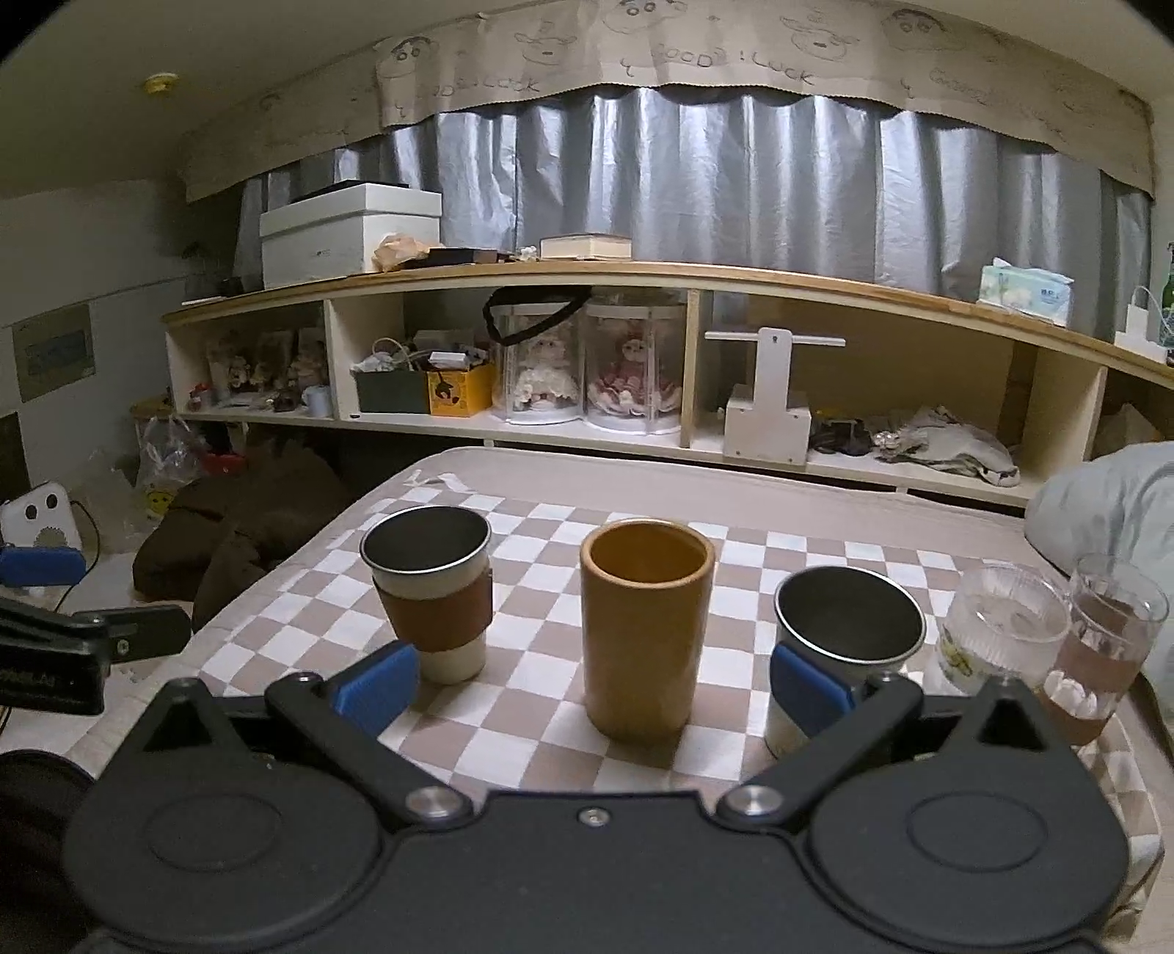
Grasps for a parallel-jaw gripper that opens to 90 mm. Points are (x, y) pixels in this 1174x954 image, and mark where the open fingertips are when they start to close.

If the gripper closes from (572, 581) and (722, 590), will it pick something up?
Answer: Yes

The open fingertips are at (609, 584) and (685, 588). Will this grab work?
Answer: No

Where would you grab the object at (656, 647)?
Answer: [[566, 589], [726, 597]]

